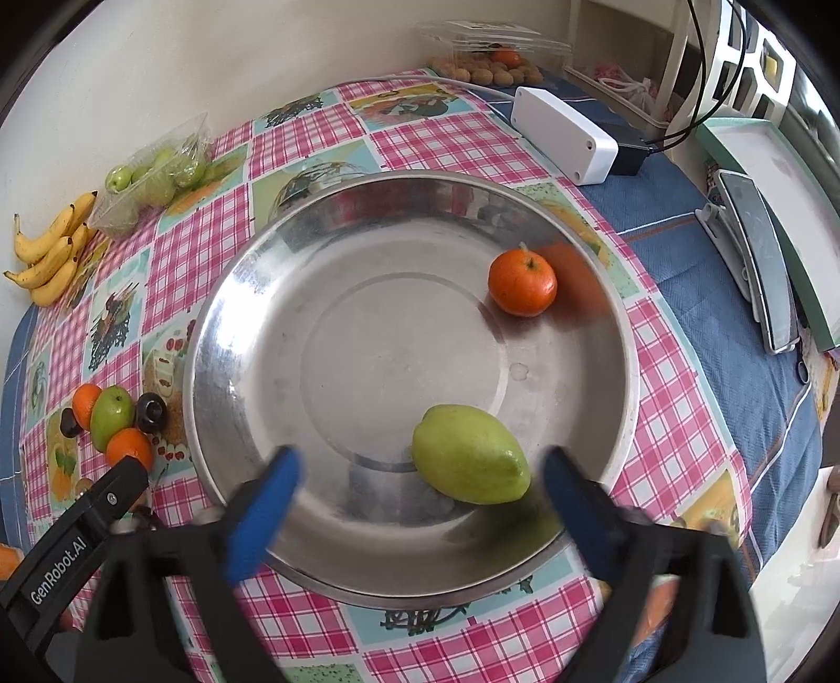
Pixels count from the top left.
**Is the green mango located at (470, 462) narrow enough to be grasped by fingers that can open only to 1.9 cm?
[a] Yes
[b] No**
b

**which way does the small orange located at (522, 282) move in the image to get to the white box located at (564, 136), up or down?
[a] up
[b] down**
a

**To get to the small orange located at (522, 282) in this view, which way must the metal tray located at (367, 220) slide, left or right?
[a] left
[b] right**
b

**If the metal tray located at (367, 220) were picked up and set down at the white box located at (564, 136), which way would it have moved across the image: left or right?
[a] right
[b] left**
a

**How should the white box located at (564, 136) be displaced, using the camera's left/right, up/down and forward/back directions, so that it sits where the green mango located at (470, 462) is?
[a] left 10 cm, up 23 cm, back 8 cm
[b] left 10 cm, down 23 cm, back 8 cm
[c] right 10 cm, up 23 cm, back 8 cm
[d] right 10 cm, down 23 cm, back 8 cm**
b

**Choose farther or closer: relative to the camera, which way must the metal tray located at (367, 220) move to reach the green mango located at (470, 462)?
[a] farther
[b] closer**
b

